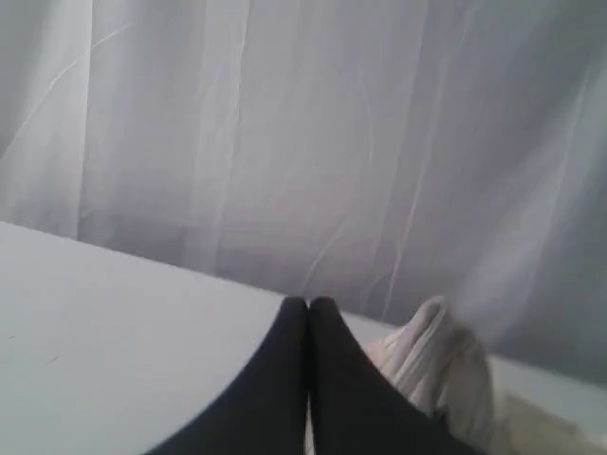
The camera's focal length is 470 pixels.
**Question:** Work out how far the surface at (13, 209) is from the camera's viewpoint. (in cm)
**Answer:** 87.3 centimeters

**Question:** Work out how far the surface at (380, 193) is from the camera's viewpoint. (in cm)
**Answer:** 75.9 centimeters

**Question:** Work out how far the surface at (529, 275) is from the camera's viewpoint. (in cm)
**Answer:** 73.9 centimeters

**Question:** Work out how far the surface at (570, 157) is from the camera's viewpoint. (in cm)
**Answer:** 69.6 centimeters

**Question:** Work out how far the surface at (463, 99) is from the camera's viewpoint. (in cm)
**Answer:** 70.8 centimeters

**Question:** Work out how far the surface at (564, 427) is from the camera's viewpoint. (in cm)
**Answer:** 53.7 centimeters

